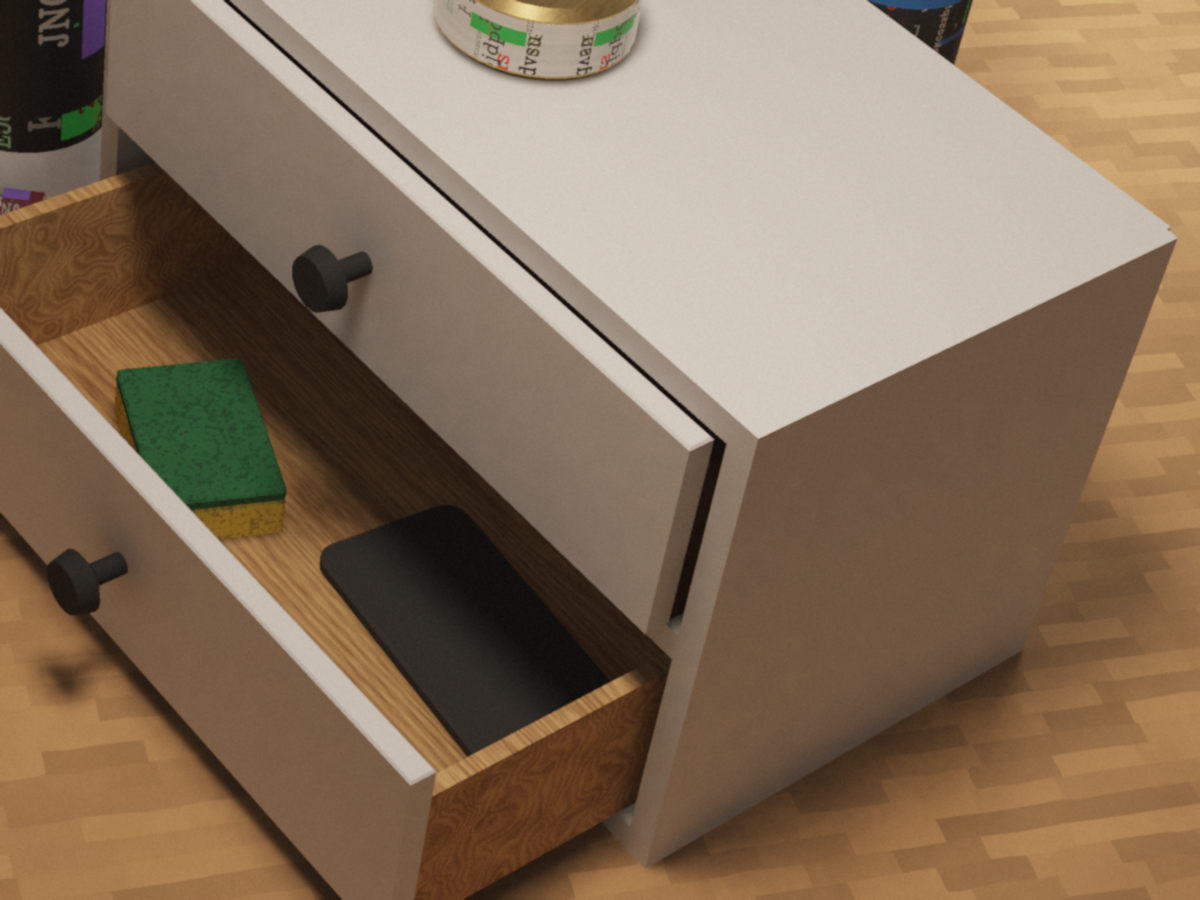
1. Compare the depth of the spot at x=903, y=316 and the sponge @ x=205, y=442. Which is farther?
the sponge @ x=205, y=442
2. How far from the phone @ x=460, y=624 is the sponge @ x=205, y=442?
142 mm
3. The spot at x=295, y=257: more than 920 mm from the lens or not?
yep
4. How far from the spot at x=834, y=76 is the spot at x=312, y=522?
306 mm
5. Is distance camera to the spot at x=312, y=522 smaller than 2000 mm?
yep
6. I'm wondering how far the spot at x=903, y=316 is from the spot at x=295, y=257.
271 mm
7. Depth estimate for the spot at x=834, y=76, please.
1162 mm
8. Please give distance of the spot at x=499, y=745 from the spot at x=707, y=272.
197 mm
